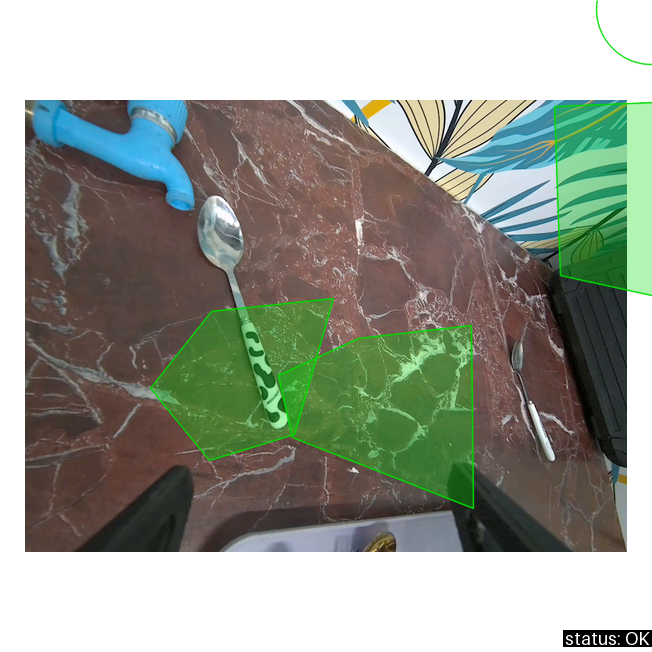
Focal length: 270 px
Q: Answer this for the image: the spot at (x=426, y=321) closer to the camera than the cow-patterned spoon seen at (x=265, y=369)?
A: no
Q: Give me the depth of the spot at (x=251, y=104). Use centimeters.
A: 28.5
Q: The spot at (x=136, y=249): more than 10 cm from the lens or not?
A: yes
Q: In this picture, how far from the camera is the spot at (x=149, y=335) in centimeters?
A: 18.9
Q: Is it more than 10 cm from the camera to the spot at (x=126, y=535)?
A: no
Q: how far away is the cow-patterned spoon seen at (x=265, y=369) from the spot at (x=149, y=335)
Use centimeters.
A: 8.5
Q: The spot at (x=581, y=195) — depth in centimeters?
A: 51.1
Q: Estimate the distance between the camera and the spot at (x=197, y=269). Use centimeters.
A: 21.7
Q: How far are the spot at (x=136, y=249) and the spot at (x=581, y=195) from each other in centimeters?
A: 71.2
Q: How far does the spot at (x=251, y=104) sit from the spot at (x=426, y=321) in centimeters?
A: 31.1
